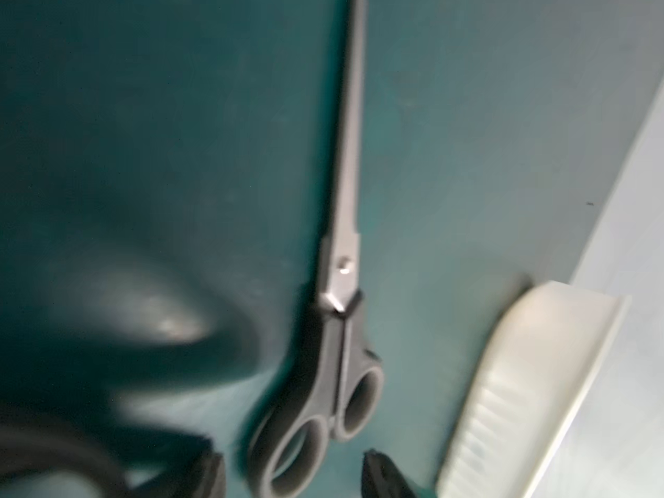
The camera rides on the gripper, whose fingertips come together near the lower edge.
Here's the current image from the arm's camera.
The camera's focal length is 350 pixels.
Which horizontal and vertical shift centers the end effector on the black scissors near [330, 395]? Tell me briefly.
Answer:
Shift 11mm right and 5mm up.
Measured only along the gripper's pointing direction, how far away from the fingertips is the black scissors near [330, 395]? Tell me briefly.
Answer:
Estimated 22mm.
